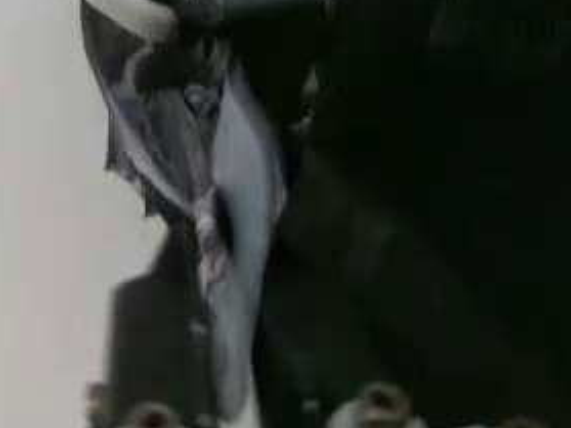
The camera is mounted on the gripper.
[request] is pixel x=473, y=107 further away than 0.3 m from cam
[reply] no
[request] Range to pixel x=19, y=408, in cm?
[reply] 27.6 cm or so.
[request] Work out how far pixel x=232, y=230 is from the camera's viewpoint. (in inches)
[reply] Somewhere near 5.0 in.
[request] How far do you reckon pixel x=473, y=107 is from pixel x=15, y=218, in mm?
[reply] Around 162 mm.
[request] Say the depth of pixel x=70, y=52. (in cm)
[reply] Roughly 20.2 cm from the viewpoint.
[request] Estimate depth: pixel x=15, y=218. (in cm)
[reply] Estimated at 23.3 cm.
